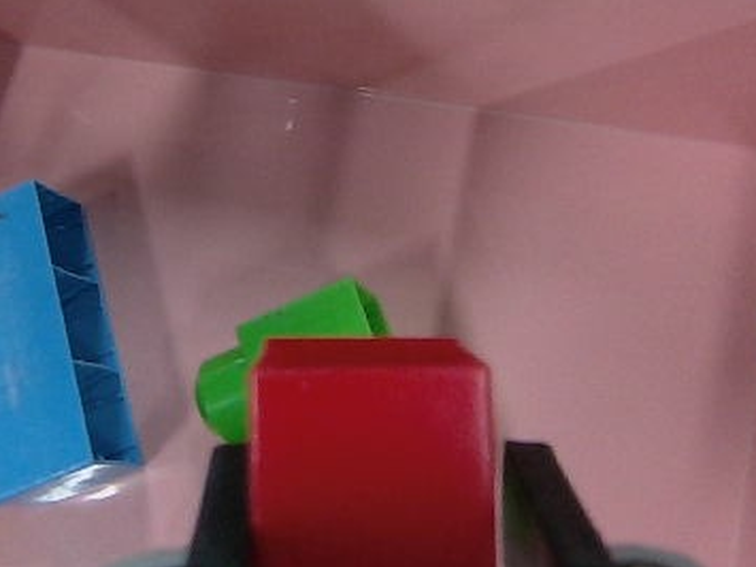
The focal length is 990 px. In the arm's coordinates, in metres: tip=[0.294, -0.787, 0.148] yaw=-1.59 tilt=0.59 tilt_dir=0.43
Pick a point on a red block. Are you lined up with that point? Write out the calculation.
Red block: at (371, 448)
Going straight down, the gripper lands at: (379, 501)
Offset right in the picture: about 0.010 m
Offset up in the picture: about 0.003 m
Picture right, in the arm's axes = (cos(yaw), sin(yaw)) = (cos(-1.59), sin(-1.59)) = (-0.019, -1.000)
Picture up, in the arm's axes = (-sin(yaw), cos(yaw)) = (1.000, -0.019)
Move = offset right * picture right + offset up * picture up = 0.010 * (-0.019, -1.000) + 0.003 * (1.000, -0.019) = (0.003, -0.010) m
Target = tip + move = (0.294, -0.787) + (0.003, -0.010) = (0.297, -0.797) m
Distance to move = sqrt(0.003^2 + (-0.010)^2) = 0.010 m
Lined up (within 0.02 m)? 0.010 < 0.02, so yes
